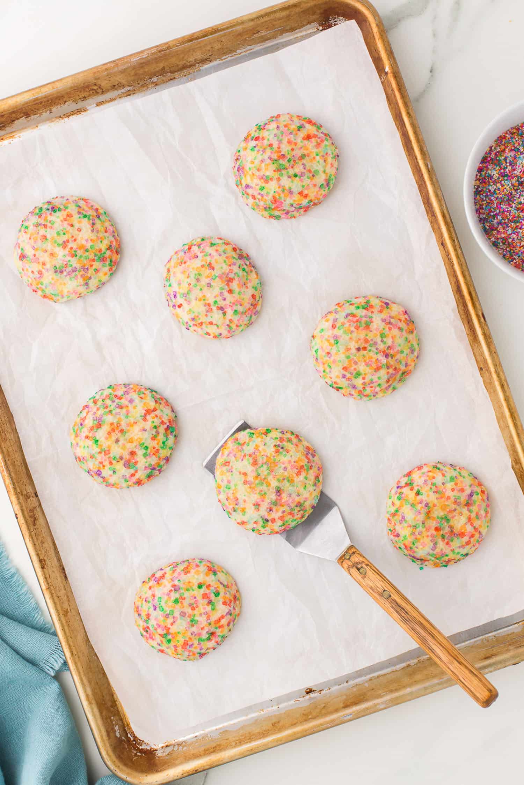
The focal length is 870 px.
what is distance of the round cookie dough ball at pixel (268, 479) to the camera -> 538 millimeters
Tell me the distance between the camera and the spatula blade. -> 553 millimeters
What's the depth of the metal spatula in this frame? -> 511 millimeters
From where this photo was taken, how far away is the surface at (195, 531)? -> 557 millimeters
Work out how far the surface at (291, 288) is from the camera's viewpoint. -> 559 millimeters
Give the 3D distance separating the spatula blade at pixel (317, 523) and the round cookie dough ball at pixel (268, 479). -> 45 millimeters
